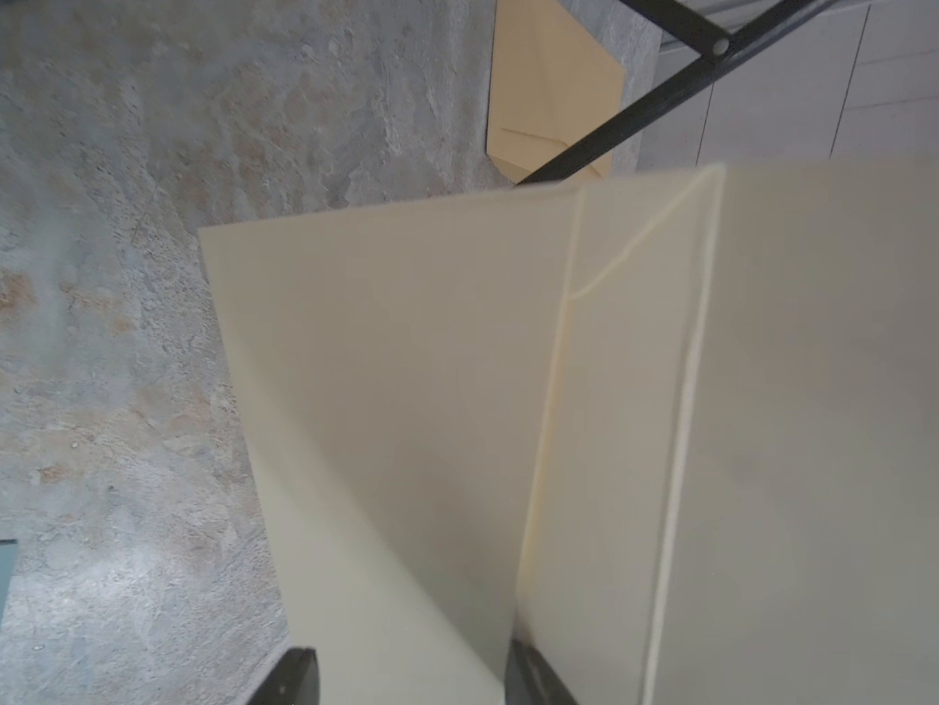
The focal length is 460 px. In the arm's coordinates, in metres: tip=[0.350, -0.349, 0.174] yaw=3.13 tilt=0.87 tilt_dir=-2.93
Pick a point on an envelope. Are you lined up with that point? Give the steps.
Envelope: at (554, 81)
Going straight down, the gripper lands at: (132, 457)
Offset right in the picture: about 0.324 m
Offset up in the picture: about 0.196 m
Picture right, in the arm's axes = (cos(yaw), sin(yaw)) = (cos(3.13), sin(3.13)) = (-1.000, 0.012)
Picture up, in the arm's axes = (-sin(yaw), cos(yaw)) = (-0.012, -1.000)
Move = offset right * picture right + offset up * picture up = 0.324 * (-1.000, 0.012) + 0.196 * (-0.012, -1.000) = (-0.326, -0.192) m
Target = tip + move = (0.350, -0.349) + (-0.326, -0.192) = (0.024, -0.541) m
Distance to move = sqrt((-0.326)^2 + (-0.192)^2) = 0.378 m
Lined up (within 0.02 m)? 0.378 >= 0.02, so no
